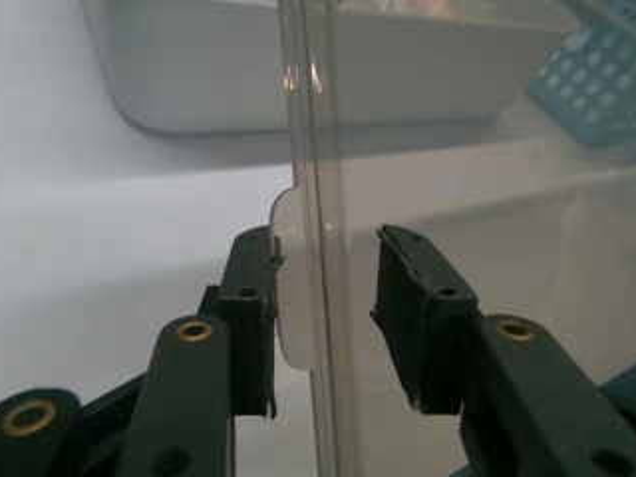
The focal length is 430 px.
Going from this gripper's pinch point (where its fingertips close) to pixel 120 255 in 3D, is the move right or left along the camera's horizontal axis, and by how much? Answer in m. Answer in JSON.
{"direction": "left", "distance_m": 0.080}

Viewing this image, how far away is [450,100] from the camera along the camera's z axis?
0.295 meters

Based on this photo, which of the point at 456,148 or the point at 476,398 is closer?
the point at 476,398

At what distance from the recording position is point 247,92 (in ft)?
0.694

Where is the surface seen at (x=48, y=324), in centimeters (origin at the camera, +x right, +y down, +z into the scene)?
(-9.4, 3.0, 14.2)

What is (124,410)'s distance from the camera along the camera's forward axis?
6.4 centimetres

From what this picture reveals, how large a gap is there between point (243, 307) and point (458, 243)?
19.4cm

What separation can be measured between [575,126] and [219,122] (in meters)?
0.309

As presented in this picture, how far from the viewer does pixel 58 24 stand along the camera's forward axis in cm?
24.6

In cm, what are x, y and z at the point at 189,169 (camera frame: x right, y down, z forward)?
(-6.4, -3.4, 20.9)

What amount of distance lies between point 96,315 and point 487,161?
26.5cm

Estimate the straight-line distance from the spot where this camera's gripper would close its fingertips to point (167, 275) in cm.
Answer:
8.3

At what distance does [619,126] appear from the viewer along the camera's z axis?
36.2 centimetres

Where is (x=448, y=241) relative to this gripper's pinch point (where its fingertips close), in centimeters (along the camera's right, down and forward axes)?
(7.1, -0.6, 13.0)

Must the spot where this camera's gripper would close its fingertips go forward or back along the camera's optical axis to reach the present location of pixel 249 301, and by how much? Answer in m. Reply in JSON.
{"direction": "back", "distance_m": 0.040}

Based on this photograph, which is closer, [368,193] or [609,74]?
[368,193]

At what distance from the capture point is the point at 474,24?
0.242 meters

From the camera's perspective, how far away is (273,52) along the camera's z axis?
198 millimetres

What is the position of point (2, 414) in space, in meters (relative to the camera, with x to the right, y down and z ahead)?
(-0.040, 0.022, 0.051)

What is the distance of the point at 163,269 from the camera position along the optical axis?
0.563ft

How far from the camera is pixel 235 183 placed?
0.214 metres

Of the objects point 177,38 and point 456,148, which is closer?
point 177,38

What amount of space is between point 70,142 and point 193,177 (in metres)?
0.060

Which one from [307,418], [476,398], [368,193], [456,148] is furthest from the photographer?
[456,148]

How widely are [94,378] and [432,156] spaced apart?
0.235 meters

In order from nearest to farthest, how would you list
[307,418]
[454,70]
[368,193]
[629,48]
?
[307,418]
[368,193]
[454,70]
[629,48]

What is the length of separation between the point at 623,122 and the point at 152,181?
1.184ft
